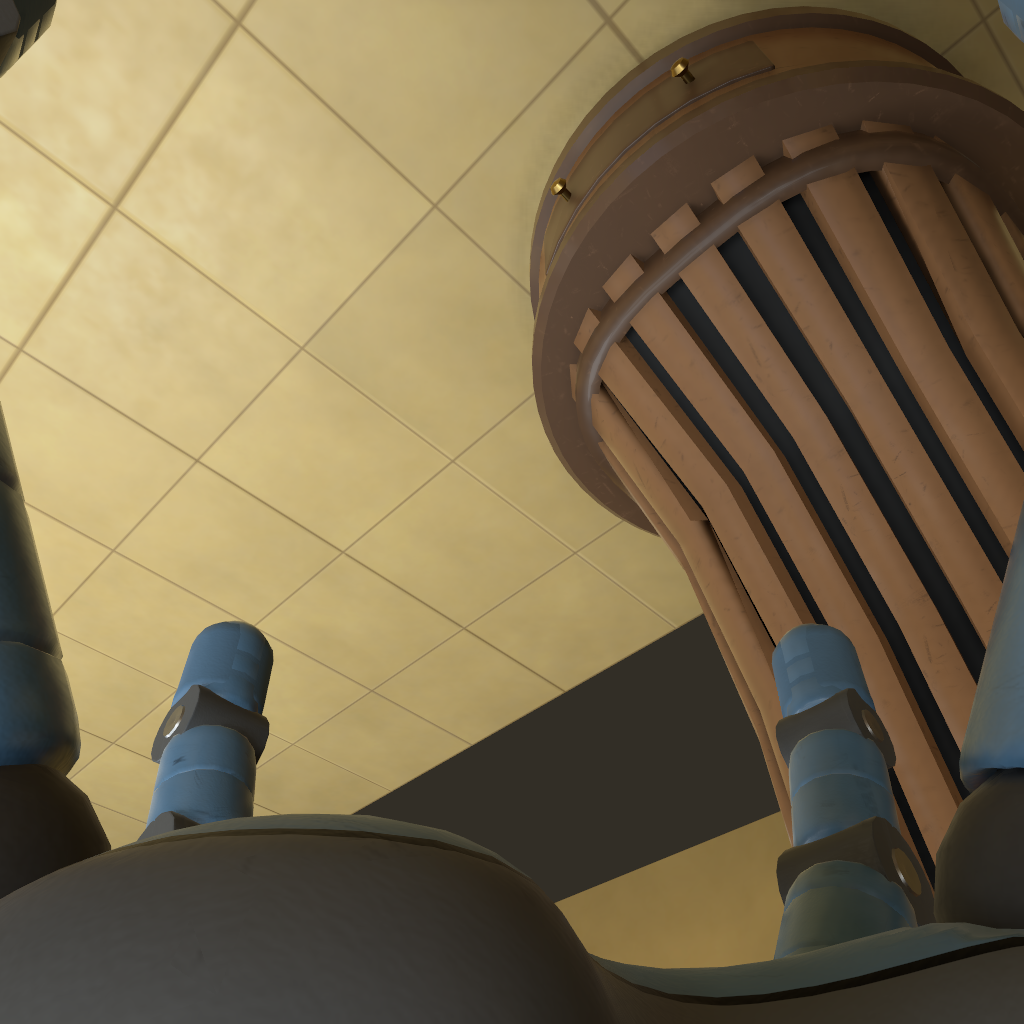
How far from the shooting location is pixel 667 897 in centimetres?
221.2

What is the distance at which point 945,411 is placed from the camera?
66.3 centimetres

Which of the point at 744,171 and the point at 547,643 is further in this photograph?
the point at 547,643

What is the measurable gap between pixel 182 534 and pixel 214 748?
4.588 feet

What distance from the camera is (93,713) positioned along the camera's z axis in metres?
1.853

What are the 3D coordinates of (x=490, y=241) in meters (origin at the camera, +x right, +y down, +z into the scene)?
(-0.029, -0.365, 1.105)

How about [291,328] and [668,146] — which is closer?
[668,146]

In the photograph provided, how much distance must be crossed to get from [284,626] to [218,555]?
217 millimetres

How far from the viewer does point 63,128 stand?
1.015 meters

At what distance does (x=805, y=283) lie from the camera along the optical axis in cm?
73.7

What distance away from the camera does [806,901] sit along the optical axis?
145 mm

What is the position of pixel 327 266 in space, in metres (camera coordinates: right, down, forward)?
(-0.255, -0.339, 1.132)

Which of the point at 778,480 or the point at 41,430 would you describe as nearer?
the point at 778,480

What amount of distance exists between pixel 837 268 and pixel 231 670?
2.285 ft

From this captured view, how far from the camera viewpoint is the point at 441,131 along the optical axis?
3.320 feet

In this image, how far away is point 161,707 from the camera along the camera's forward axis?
183.4cm

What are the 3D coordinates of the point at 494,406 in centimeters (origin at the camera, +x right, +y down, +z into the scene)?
(-2.7, -16.5, 128.4)

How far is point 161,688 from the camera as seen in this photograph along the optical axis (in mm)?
1787

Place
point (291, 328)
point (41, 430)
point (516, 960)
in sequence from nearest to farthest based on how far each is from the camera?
point (516, 960) < point (291, 328) < point (41, 430)

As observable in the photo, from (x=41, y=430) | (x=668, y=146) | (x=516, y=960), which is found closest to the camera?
(x=516, y=960)

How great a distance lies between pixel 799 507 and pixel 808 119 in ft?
1.149

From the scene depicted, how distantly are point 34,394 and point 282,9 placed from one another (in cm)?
71.3

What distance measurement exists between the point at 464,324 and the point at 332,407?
0.259 metres
